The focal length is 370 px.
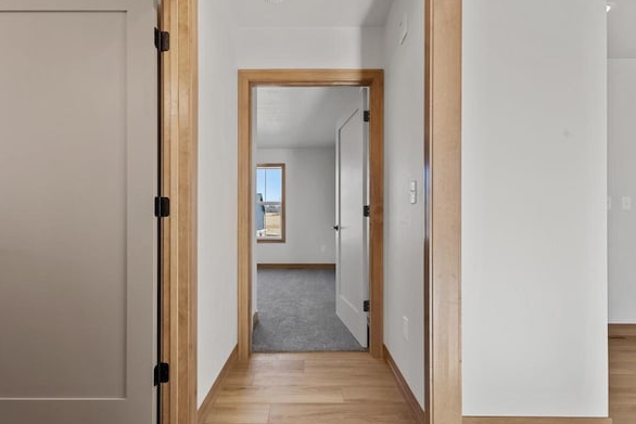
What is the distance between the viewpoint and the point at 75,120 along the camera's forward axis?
1530mm

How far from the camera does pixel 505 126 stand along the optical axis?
1.68 metres

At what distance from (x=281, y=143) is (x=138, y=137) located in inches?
220

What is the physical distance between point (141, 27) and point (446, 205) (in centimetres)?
145

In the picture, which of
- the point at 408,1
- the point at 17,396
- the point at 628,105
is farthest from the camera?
the point at 628,105

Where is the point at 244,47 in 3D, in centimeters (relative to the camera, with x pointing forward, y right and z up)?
(267, -53, 118)

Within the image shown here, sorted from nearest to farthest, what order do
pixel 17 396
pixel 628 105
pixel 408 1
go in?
pixel 17 396 → pixel 408 1 → pixel 628 105

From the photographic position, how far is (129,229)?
150 cm

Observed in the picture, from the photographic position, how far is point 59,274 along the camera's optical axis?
1.52 m

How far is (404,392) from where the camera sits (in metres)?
2.04

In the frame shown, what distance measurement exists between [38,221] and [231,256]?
1.13 m

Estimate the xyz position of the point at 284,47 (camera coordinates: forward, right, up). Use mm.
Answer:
(2687, -240, 1183)

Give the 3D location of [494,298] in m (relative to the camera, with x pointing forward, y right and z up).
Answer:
(1.66, 0.78, -0.38)

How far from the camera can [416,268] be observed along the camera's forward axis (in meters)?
1.86

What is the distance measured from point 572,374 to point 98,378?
2.04 metres

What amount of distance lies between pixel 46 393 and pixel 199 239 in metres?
0.88

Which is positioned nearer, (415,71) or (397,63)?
(415,71)

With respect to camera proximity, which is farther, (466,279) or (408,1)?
(408,1)

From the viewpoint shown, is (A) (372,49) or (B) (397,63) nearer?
(B) (397,63)

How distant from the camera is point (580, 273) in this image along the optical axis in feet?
5.52

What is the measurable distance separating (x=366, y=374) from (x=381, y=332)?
0.38 metres

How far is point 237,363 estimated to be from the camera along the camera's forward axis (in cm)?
251

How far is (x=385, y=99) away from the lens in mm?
2627
